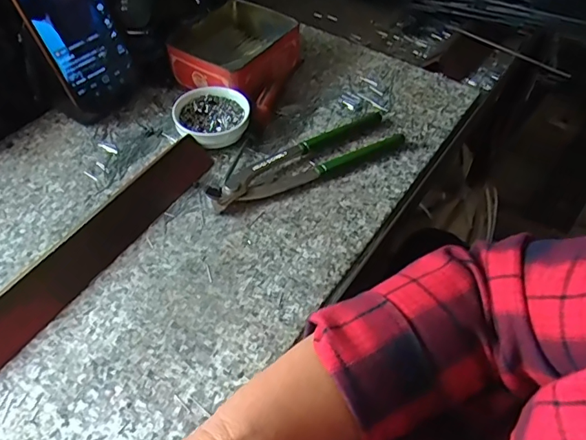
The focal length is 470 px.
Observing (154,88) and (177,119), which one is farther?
(154,88)

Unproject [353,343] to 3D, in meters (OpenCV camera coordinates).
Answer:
(0.034, 0.069, 0.265)

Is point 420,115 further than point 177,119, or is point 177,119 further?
point 420,115

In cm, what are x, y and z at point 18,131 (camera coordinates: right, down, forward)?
(-27.5, -8.9, 47.4)

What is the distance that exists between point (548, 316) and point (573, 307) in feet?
0.048

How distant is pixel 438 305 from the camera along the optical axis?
0.279 meters

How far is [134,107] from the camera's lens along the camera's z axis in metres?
0.503

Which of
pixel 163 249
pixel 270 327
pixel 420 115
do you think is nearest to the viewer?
pixel 270 327

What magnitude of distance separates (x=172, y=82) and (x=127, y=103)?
5.6 cm

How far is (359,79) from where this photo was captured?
21.29 inches

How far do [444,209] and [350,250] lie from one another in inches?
22.07

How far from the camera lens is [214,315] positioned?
0.346 m

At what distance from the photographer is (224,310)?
0.349 m

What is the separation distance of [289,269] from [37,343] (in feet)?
0.613

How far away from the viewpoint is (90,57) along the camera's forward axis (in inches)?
18.02

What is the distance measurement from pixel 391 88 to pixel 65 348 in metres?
0.408

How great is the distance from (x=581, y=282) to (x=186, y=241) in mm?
278

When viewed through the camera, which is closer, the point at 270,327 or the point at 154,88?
the point at 270,327

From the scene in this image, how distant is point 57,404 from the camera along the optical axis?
0.303m

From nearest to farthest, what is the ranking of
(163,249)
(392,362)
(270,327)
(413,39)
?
(392,362) → (270,327) → (163,249) → (413,39)

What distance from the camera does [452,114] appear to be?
19.78 inches

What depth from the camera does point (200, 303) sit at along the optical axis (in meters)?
0.352

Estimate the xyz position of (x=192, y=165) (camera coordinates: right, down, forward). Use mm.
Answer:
(-93, -50, 436)
